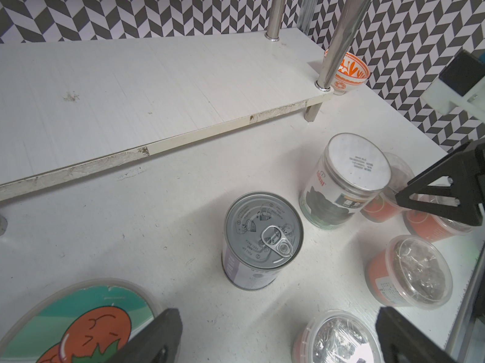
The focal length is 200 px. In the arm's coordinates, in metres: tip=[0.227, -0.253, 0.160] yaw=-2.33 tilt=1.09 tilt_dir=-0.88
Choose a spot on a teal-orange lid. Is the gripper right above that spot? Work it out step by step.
Teal-orange lid: at (85, 317)
Going straight down, the gripper lands at: (234, 330)
Offset right in the picture ≈ -0.100 m
Offset up in the picture ≈ 0.000 m
Picture right, in the arm's axes = (cos(yaw), sin(yaw)) = (cos(-2.33), sin(-2.33)) = (-0.688, -0.725)
Picture up, in the arm's axes = (-sin(yaw), cos(yaw)) = (0.725, -0.688)
Move = offset right * picture right + offset up * picture up = -0.100 * (-0.688, -0.725) + 0.000 * (0.725, -0.688) = (0.069, 0.072) m
Goal = tip + move = (0.227, -0.253) + (0.069, 0.072) = (0.296, -0.181) m
Length of the move = sqrt(0.069^2 + 0.072^2) = 0.100 m
Lined up (within 0.02 m)? 0.100 >= 0.02, so no
